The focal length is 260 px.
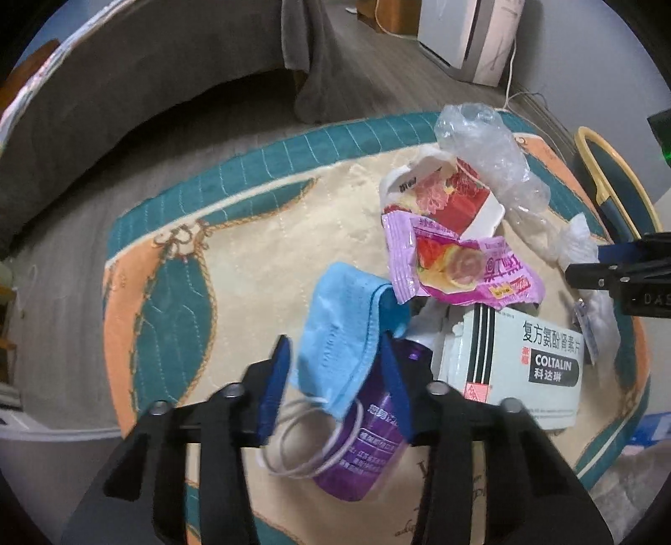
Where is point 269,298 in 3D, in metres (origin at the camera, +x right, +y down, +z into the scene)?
(-0.042, 0.014, 0.160)

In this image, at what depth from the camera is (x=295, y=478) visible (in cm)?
11.7

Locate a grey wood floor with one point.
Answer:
(75, 197)

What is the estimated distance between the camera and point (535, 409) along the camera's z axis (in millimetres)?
101

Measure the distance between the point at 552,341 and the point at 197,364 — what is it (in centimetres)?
23.1

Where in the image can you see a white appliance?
(469,34)

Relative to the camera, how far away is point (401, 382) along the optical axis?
0.270ft

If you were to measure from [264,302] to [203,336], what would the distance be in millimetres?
48

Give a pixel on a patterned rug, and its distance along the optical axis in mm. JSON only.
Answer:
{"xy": [251, 235], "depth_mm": 172}

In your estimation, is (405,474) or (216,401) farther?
(405,474)

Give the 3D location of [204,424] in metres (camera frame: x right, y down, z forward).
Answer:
(-0.037, 0.042, 0.057)

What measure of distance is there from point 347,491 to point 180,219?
21.3 centimetres

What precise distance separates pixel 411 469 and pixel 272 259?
0.534ft

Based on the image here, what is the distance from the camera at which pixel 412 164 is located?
0.465 feet

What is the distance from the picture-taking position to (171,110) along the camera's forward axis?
649mm

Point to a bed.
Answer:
[125,71]

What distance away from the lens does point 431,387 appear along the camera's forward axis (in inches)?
2.97

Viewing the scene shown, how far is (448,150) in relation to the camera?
0.541 feet

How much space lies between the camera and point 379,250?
17.0 centimetres

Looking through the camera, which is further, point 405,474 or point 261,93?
point 261,93

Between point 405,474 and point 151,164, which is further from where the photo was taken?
point 151,164
